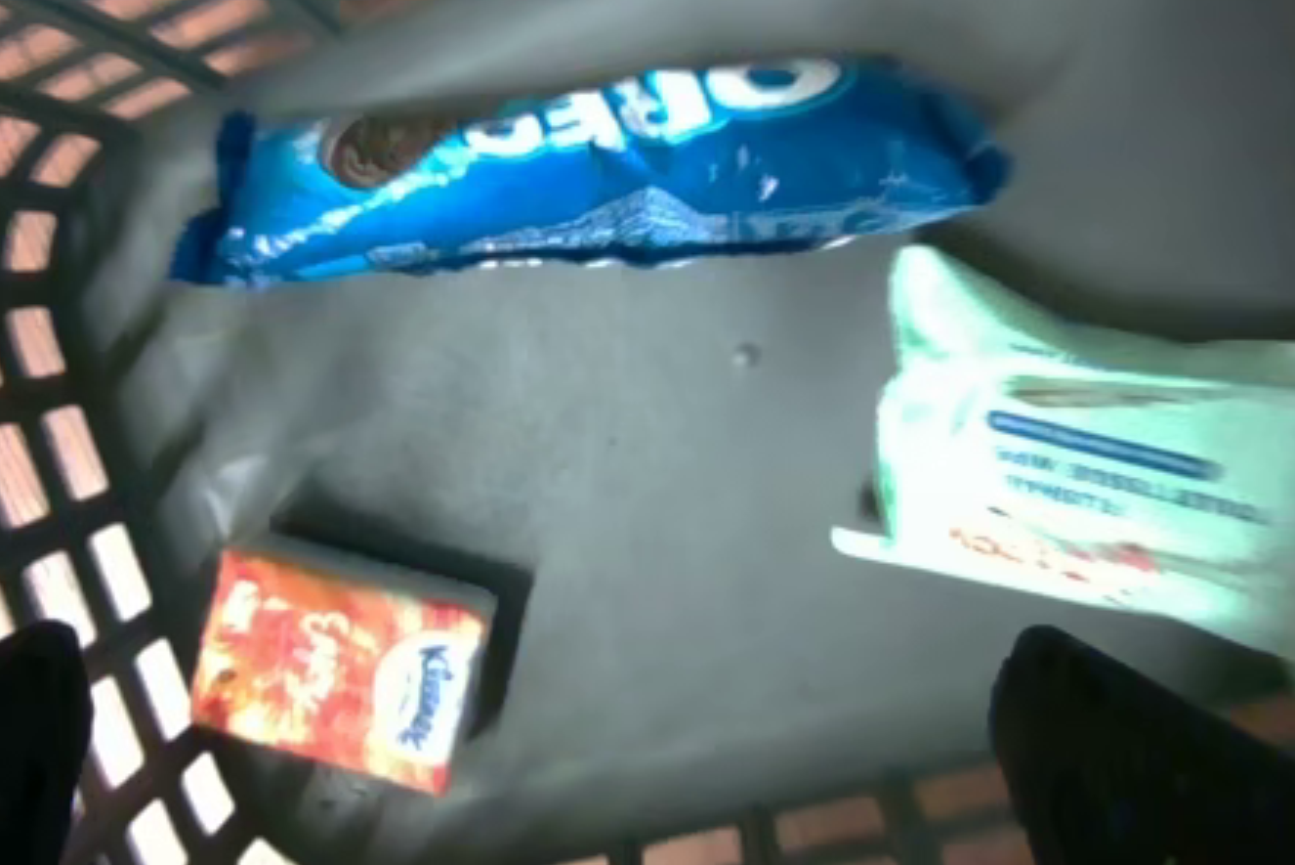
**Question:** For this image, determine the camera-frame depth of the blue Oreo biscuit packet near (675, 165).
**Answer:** 21.9 cm.

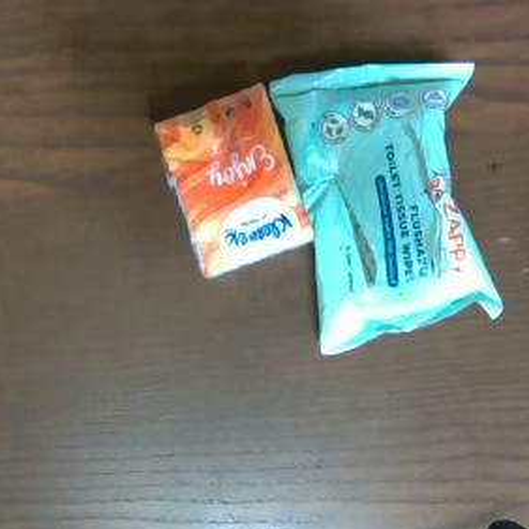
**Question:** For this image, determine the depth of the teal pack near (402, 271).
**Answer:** 25.8 cm.

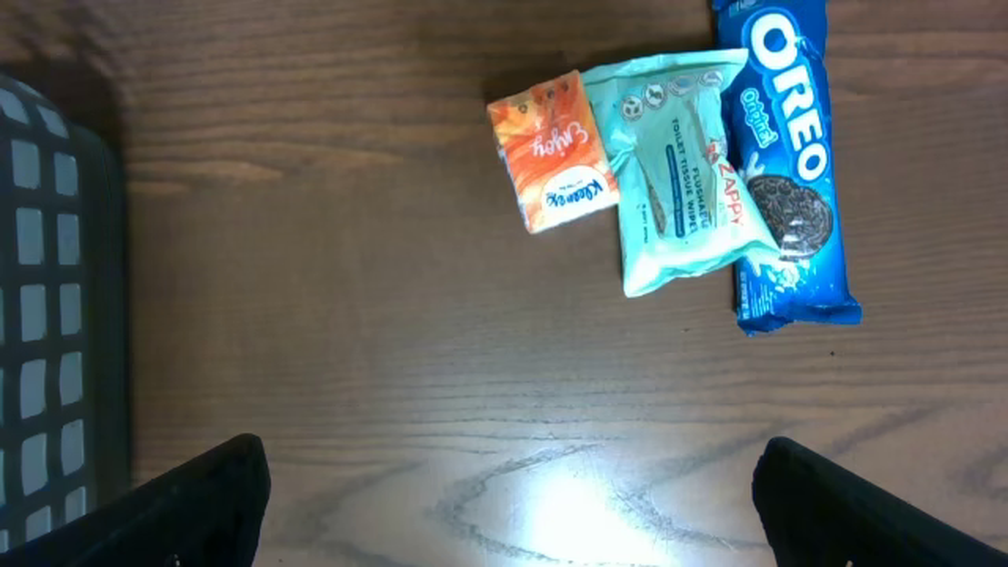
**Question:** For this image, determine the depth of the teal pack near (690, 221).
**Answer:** 25.8 cm.

